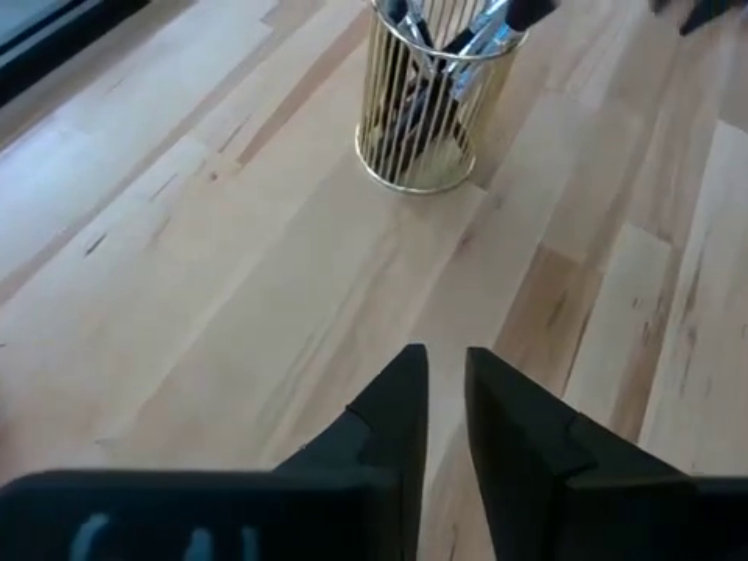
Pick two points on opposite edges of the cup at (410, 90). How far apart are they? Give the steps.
True span ≈ 7.0 cm
Edges: (363, 85), (491, 100)
Apparent span = √((491 − 363)² + (100 − 85)²) = 129 px
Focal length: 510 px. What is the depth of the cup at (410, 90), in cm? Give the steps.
Distance from the camera = focal length × true span / apparent span = 510 × 7.0 / 129 = 27.7 cm
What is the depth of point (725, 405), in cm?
27.7
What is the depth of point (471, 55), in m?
0.237
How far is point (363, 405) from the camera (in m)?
0.075
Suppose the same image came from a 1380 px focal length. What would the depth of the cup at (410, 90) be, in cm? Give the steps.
Distance from the camera = focal length × true span / apparent span = 1380 × 7.0 / 129 = 74.9 cm
